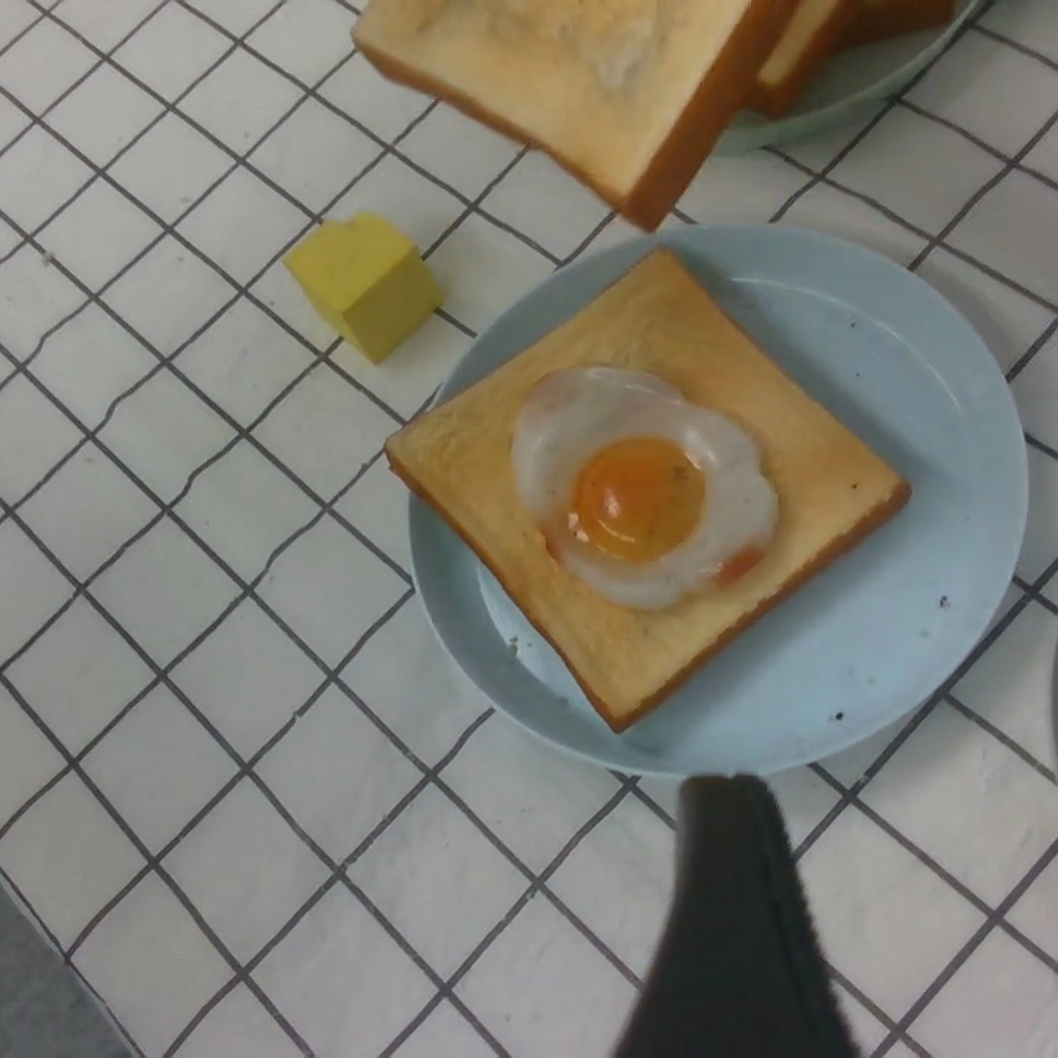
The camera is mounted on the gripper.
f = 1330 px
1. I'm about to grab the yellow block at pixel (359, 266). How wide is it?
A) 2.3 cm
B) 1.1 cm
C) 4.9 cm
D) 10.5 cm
C)
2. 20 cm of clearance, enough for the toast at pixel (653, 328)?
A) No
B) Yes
B)
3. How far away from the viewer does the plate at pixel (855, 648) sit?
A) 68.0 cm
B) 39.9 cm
B)
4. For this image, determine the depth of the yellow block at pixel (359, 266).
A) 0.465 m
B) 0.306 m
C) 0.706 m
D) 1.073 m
A)
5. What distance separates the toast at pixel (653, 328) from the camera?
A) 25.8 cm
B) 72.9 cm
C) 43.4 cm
C)
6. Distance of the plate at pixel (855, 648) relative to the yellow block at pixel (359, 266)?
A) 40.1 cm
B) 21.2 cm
B)
